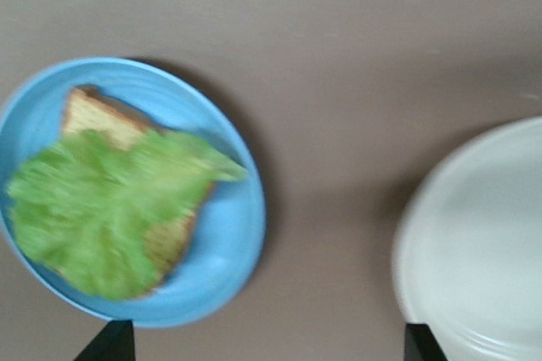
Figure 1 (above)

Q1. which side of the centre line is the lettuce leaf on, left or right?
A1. Left.

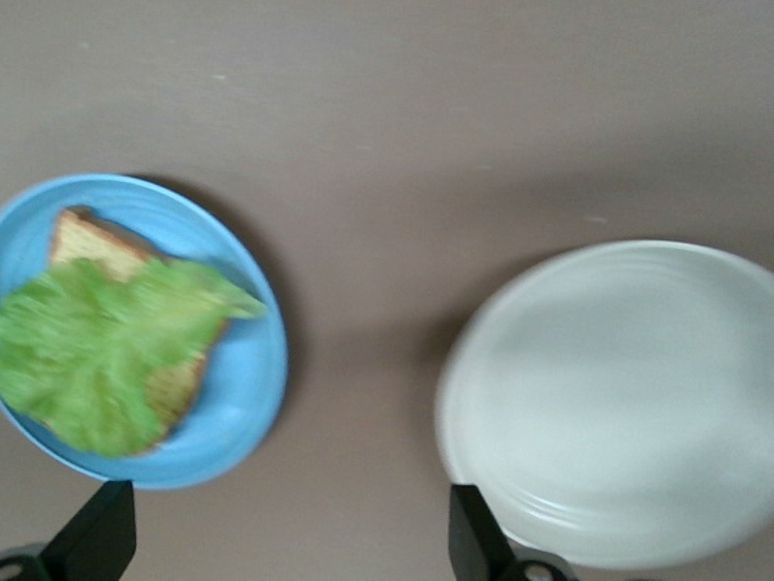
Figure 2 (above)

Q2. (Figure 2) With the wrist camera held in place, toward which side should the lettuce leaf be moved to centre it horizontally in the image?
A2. Right.

